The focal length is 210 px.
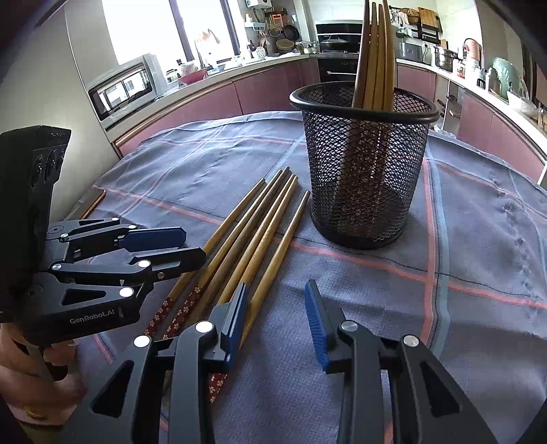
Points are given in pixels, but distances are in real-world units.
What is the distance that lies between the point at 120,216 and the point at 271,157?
21.8 cm

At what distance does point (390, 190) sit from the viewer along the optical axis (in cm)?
10.4

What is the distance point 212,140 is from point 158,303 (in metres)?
0.28

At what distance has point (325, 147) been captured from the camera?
10.1cm

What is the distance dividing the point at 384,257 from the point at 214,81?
107.2 cm

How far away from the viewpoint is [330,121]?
0.281 feet

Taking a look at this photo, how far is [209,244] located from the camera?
0.16 m

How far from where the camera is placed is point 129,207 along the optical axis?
0.24 metres

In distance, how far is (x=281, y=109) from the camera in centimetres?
143.9

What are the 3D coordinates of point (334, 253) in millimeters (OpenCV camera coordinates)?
(41, 12, 141)

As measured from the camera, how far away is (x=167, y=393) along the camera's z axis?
3.52 inches

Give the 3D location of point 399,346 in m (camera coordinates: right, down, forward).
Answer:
(0.048, 0.042, 0.063)

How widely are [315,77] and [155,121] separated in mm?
1925

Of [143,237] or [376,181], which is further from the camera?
[143,237]

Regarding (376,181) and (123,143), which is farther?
(123,143)

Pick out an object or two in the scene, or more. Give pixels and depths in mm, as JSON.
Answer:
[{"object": "microwave", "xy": [127, 89], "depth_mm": 553}]

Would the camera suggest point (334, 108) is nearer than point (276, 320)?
Yes

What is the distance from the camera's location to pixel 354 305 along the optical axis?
0.371 ft
